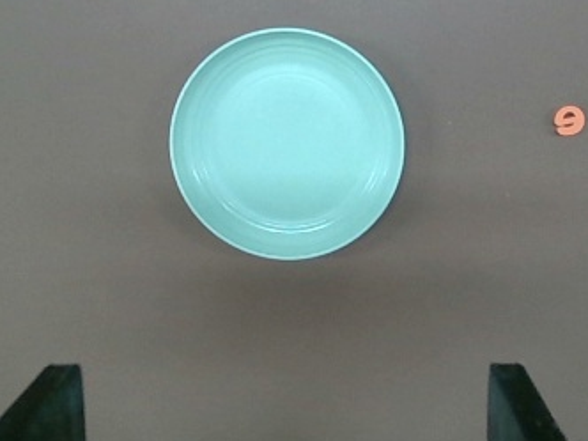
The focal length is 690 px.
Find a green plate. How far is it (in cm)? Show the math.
Pixel: (287, 130)
Edge pixels: (170, 144), (402, 144)
Apparent size = 402 − 170 = 232 px
Actual size ≈ 19.5 cm
Distance from the camera = focal length × actual size ÷ apparent size = 690 × 19.5 ÷ 232 = 58.0 cm
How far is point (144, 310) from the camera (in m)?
0.622
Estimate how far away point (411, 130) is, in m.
0.596
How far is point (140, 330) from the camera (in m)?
0.624
